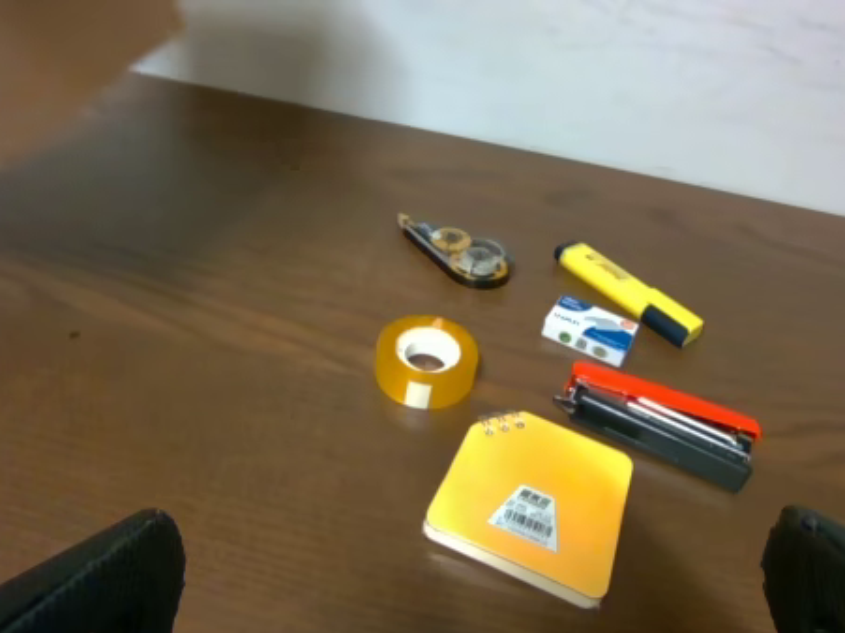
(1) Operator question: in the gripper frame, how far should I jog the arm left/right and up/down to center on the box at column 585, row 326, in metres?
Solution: Right by 0.071 m; down by 0.077 m
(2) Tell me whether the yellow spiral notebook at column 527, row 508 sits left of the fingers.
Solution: No
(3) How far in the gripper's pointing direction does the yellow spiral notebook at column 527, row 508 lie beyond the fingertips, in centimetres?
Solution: Around 13.9 cm
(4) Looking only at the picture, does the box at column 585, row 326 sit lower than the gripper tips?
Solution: No
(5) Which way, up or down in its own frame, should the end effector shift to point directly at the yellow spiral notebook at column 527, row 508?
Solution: Down
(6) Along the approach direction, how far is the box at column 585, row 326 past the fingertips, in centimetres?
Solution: Around 26.5 cm
